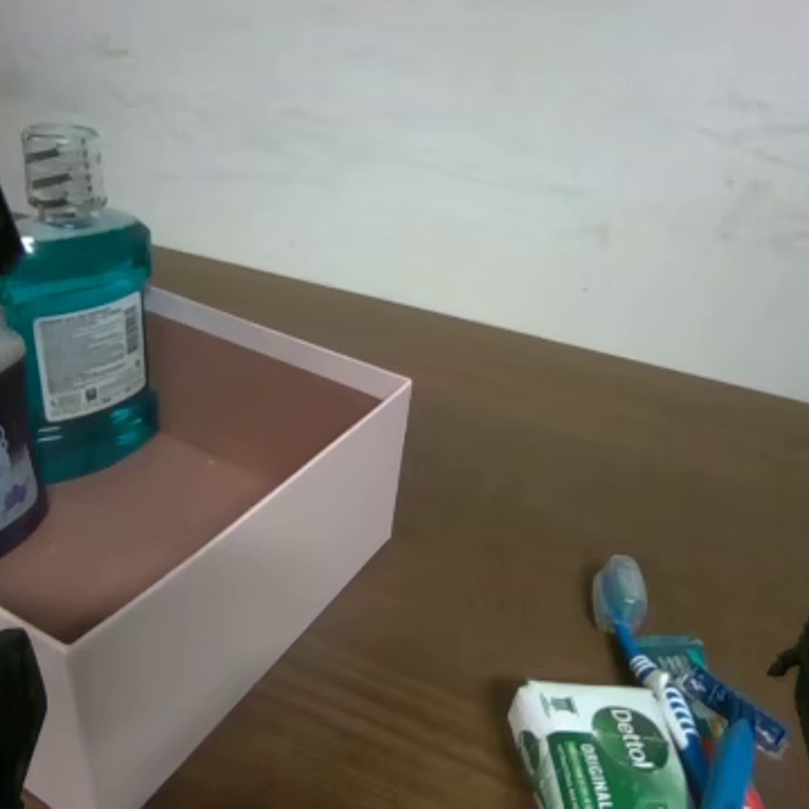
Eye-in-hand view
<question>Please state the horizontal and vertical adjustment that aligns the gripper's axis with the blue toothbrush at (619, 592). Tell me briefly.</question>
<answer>Go 10.2 centimetres to the right and 14.4 centimetres down.</answer>
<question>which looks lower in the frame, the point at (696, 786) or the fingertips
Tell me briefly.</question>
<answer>In the frame, the point at (696, 786) appears lower than the fingertips.</answer>
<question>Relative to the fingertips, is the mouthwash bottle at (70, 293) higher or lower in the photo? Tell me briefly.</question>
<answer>The mouthwash bottle at (70, 293) is higher in the photo.</answer>
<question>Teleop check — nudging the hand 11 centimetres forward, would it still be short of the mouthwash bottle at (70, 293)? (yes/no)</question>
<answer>Yes</answer>
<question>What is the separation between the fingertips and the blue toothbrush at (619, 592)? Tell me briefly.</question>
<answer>Distance is 26.1 centimetres.</answer>
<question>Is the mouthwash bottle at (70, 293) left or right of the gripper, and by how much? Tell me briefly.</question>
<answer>14.8 centimetres to the left or so.</answer>
